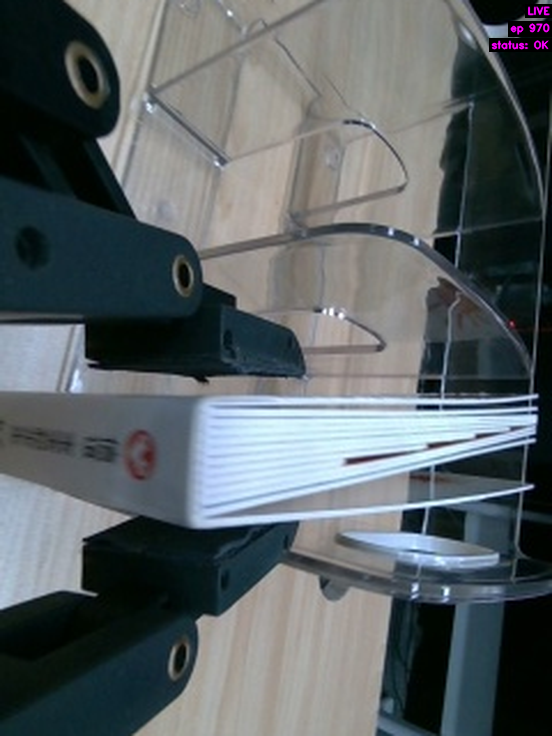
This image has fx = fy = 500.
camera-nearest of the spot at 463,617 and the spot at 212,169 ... spot at 212,169
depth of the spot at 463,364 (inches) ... 8.6
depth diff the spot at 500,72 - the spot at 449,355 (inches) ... -1.7
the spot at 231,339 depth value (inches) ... 3.1
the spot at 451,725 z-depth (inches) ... 56.3
